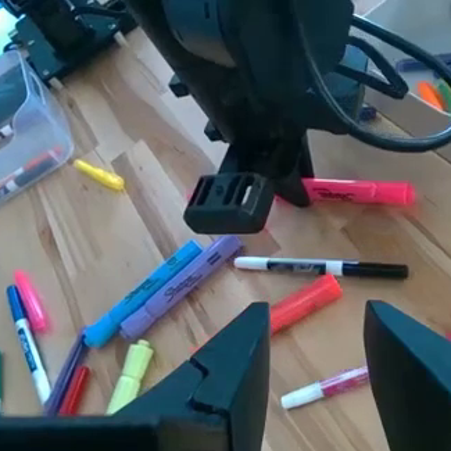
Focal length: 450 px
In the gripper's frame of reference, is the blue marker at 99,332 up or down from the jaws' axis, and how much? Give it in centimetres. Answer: down 14.0
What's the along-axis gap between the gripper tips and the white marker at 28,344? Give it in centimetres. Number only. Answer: 23.4
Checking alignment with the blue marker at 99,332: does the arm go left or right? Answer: left
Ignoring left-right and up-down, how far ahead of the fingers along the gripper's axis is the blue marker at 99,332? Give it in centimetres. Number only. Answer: 21.7
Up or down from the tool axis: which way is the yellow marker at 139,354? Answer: down
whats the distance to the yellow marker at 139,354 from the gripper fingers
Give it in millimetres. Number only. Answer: 269
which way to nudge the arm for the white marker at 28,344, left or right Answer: left
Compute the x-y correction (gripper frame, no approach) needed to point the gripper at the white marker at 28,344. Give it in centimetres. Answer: left 22.8, down 16.3
